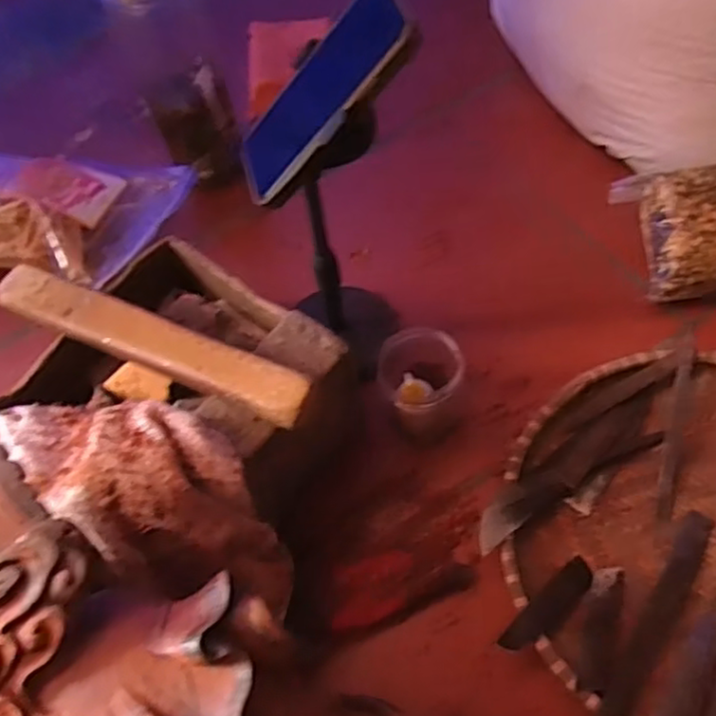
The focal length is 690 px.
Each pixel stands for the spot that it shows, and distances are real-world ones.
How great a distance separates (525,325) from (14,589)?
0.52m

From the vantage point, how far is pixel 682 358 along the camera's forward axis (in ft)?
1.96

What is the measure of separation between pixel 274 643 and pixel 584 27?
0.70 m

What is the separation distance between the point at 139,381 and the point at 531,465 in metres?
0.34

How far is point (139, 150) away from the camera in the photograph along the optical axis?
3.080ft

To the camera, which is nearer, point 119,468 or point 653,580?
point 119,468

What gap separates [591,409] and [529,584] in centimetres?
16.8

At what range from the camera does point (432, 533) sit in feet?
1.87

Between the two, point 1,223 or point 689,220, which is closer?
point 689,220

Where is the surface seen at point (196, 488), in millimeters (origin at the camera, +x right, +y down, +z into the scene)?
(-104, 85, 448)

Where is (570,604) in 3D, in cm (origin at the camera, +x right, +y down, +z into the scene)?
(16.6, 19.3, 51.7)

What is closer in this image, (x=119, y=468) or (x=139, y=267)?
(x=119, y=468)

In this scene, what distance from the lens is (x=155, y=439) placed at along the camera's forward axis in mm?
453

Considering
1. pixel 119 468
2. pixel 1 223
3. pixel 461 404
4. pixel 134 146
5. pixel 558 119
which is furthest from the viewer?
pixel 134 146

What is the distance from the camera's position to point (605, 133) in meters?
0.77

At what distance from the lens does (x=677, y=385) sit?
1.954 ft

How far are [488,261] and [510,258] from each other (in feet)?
0.08

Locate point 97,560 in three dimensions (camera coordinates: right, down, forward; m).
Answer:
(-0.156, 0.122, 0.415)

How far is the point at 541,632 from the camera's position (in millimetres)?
495

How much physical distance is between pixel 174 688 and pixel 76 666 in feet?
0.16

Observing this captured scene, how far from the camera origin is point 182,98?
727mm

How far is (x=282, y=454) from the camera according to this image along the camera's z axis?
1.980 ft

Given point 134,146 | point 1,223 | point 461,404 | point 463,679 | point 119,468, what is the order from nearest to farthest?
point 119,468 → point 463,679 → point 461,404 → point 1,223 → point 134,146
